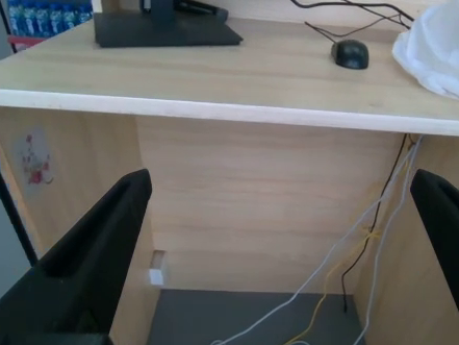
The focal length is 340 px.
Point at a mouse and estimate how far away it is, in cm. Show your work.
Pixel: (348, 50)
Edge pixels: (332, 54), (367, 54)
Apparent size = 367 − 332 = 35 px
Actual size ≈ 5.2 cm
Depth = focal length × actual size / apparent size = 340 × 5.2 / 35 = 50.5 cm
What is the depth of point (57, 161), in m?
0.543
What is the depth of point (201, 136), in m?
0.885
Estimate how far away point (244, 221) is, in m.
1.078
